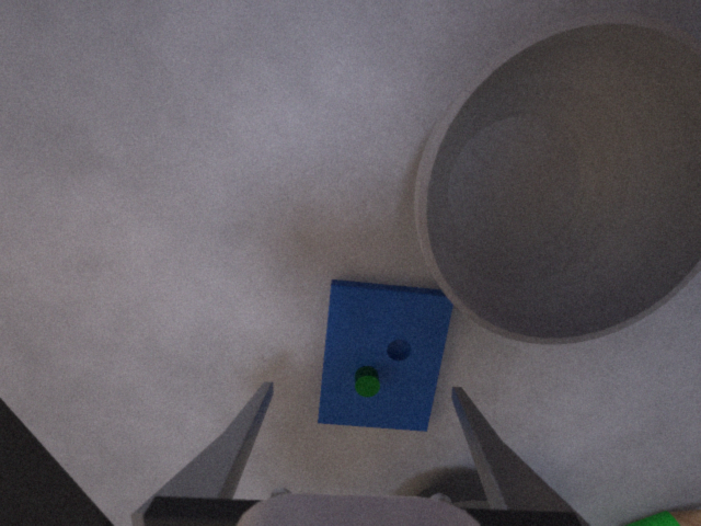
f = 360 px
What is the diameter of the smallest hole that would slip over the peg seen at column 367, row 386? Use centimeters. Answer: Approximately 1.3 centimetres
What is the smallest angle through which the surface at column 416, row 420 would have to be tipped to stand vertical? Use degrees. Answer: Approximately 90°
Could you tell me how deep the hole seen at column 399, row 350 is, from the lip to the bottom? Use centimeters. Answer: Approximately 0.7 centimetres
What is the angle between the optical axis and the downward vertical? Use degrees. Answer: Approximately 17°
